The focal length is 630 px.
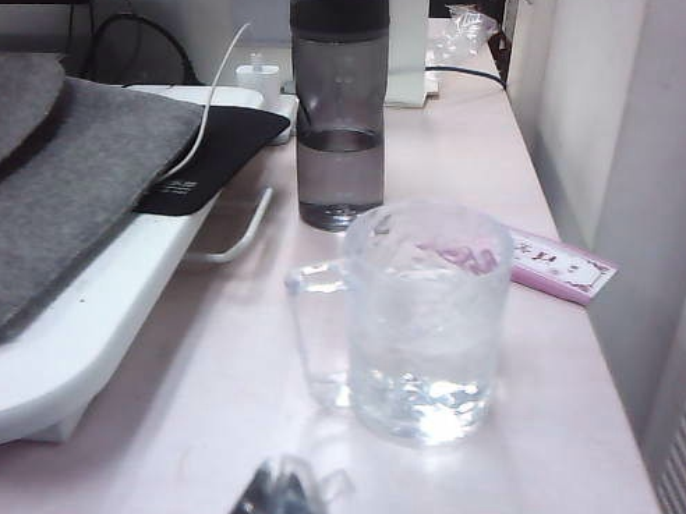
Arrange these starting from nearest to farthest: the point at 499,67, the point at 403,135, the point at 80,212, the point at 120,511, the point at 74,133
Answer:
the point at 120,511 < the point at 80,212 < the point at 74,133 < the point at 403,135 < the point at 499,67

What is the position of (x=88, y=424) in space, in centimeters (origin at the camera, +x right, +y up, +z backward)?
(-13.2, -8.6, -33.0)

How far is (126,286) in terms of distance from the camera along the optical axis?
332 millimetres

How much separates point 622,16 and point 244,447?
401 millimetres

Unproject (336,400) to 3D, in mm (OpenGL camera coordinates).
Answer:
(-3, -77, -343)

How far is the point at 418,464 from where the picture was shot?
0.307 m

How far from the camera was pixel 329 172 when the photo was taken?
0.480 metres

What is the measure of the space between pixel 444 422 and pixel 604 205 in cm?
26.0

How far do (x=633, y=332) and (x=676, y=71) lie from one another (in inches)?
8.48

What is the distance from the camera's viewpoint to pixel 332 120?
0.462 meters

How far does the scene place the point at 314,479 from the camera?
30.0 centimetres

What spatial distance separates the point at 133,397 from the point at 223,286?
0.111 m

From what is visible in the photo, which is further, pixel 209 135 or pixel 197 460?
pixel 209 135

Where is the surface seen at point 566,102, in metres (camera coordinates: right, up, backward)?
(0.223, 0.154, -0.632)

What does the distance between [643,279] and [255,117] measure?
0.344 m

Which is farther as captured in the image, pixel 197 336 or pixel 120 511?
pixel 197 336

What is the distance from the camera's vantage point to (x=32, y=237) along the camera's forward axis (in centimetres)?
35.1

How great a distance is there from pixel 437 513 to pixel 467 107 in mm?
571

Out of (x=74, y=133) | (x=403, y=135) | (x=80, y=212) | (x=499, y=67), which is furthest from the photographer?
(x=499, y=67)

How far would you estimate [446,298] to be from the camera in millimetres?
270

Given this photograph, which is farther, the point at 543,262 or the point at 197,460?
the point at 543,262

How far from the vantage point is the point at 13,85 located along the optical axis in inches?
18.30

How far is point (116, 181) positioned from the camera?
0.402 metres
